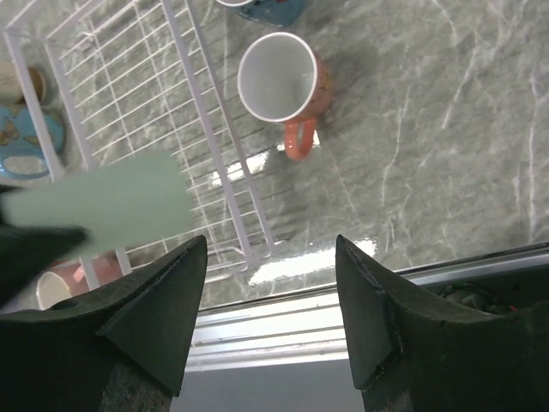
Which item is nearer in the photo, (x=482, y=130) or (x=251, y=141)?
(x=482, y=130)

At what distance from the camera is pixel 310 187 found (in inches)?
16.68

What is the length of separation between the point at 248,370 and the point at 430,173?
378 millimetres

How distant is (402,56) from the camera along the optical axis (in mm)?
360

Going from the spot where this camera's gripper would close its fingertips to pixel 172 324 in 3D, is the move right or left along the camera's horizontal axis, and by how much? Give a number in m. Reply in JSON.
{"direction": "left", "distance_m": 0.028}

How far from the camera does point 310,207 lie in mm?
427

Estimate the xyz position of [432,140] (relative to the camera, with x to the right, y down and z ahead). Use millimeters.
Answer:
(162, -68, 359)

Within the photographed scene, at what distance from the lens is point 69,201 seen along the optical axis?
258mm

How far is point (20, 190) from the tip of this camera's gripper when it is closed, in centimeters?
22.6

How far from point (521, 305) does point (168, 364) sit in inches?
14.46

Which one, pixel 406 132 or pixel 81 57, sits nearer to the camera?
pixel 406 132

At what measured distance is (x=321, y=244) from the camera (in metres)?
0.428

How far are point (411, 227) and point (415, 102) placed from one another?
136 mm

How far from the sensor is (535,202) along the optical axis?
0.329 metres

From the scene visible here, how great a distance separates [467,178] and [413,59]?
0.452ft

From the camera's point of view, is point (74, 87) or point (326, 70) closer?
point (326, 70)

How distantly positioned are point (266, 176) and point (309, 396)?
0.309 meters

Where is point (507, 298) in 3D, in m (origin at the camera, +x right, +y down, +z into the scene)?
(0.232, 0.096, 0.342)

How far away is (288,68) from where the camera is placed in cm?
37.9

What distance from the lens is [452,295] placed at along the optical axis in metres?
0.341

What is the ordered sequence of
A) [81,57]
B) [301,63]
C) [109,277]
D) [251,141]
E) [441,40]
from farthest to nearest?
[81,57] → [109,277] → [251,141] → [301,63] → [441,40]

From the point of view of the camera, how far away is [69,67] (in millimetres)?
574

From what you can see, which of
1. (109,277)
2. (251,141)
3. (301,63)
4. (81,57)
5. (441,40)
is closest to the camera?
(441,40)

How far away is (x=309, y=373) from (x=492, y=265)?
272 millimetres

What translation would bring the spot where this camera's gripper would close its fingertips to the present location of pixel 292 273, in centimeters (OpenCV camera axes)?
(2.0, 7.4, 30.2)

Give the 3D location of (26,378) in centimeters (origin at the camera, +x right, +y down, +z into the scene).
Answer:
(-3.9, 2.7, 5.1)

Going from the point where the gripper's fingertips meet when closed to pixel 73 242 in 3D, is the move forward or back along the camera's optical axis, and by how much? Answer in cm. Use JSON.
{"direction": "forward", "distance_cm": 10.7}
